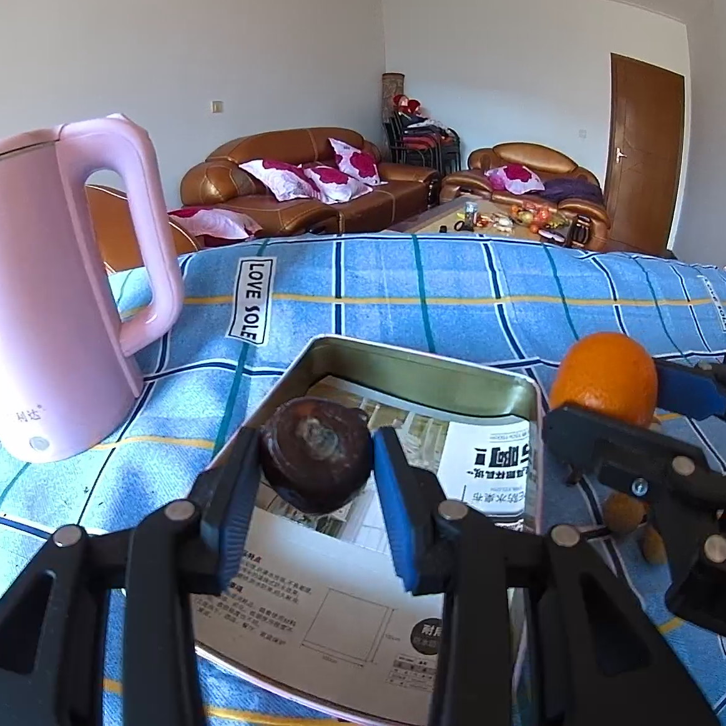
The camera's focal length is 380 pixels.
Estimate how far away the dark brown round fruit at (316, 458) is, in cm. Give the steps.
Real size: about 3.6 cm
Edge pixels: (316, 398), (316, 514)
Apparent size = 514 - 398 = 116 px
Distance from the camera = focal length * real size / apparent size = 380 * 3.6 / 116 = 11.8 cm
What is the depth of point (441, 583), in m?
0.063
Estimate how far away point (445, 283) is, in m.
0.344
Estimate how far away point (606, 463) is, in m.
0.076
